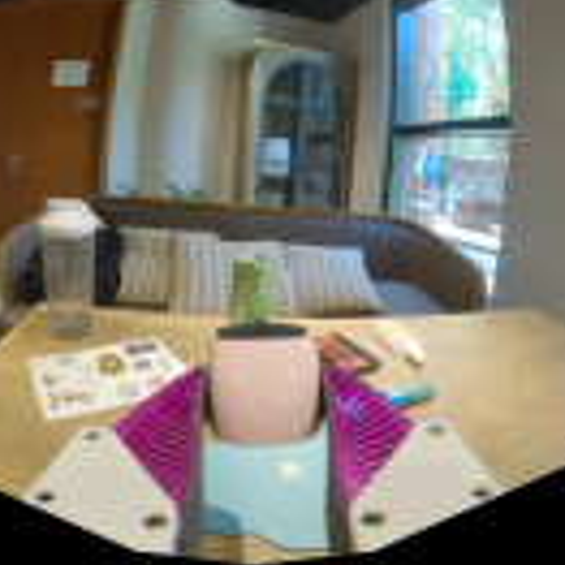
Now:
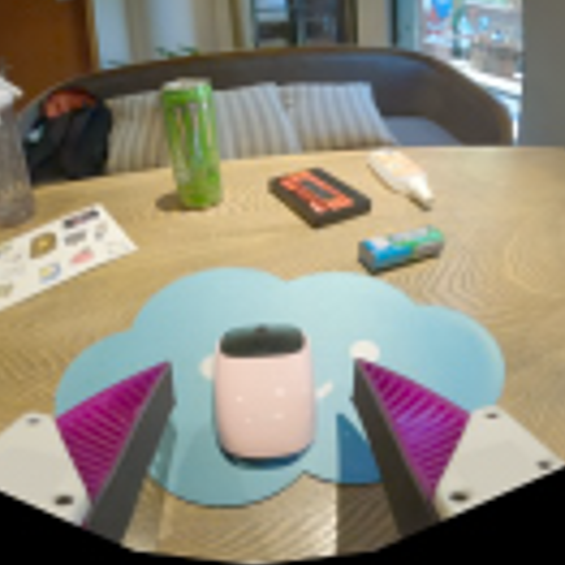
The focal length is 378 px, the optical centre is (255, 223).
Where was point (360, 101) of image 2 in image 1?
[352, 265]
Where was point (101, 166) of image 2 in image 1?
[115, 291]
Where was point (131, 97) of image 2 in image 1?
[144, 229]
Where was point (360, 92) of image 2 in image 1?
[352, 257]
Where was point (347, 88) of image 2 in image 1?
[341, 252]
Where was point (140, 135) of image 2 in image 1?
[151, 269]
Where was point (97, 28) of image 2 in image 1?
[111, 145]
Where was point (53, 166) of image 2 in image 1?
hidden
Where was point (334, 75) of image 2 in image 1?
[331, 238]
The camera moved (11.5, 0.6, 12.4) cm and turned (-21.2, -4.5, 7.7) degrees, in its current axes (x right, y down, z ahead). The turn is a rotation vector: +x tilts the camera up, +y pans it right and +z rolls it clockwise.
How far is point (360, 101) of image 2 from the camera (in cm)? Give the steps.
Match in image 1: (352, 265)
Lens distortion: too large to triangulate
Estimated depth ≈ 127.5 cm
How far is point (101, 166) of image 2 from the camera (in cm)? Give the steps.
Match in image 1: (115, 291)
Lens distortion: too large to triangulate
Estimated depth ≈ 117.1 cm
